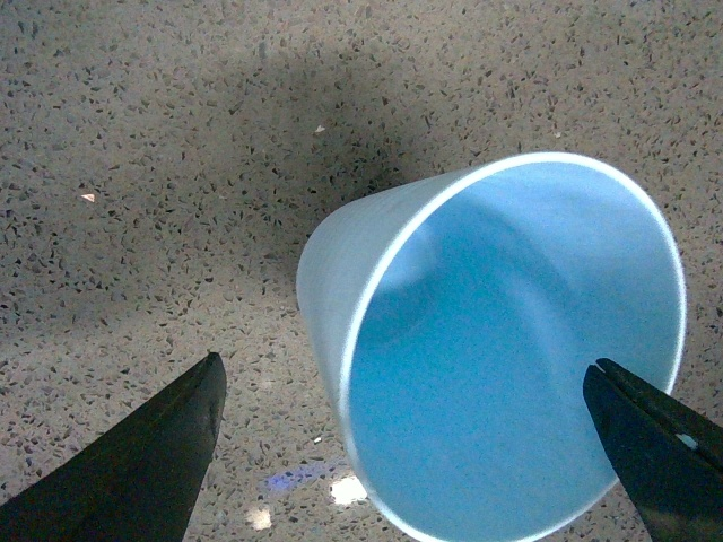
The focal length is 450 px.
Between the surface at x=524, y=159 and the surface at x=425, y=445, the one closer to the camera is the surface at x=524, y=159.
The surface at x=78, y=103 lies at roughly 14.7 cm from the camera.
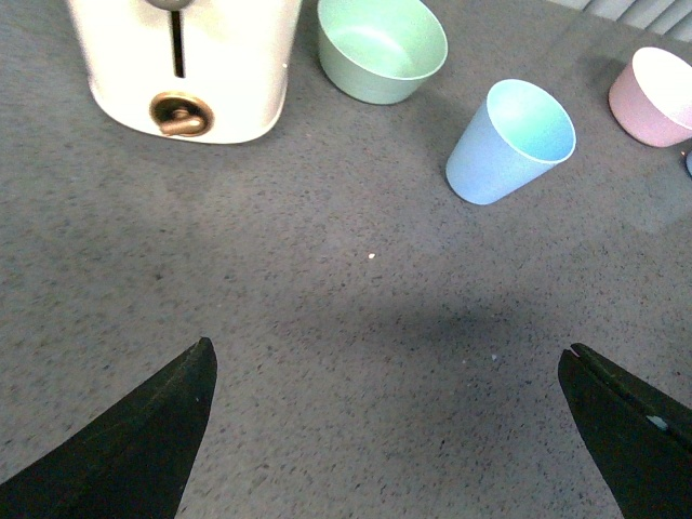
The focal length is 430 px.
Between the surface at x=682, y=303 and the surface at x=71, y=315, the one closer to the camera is the surface at x=71, y=315.
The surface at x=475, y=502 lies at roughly 27.3 cm from the camera.
